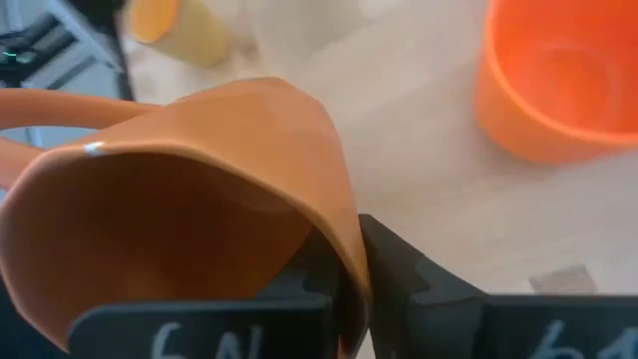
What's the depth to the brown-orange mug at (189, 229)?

13.6 cm.

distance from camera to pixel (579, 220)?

18.1 cm.

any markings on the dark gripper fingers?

Yes, there are whitish handwritten-looking characters on them.

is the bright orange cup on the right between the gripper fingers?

No, the bright orange cup is off to the right, clear of the fingers.

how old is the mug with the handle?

Can't tell the mug's age from a photo.

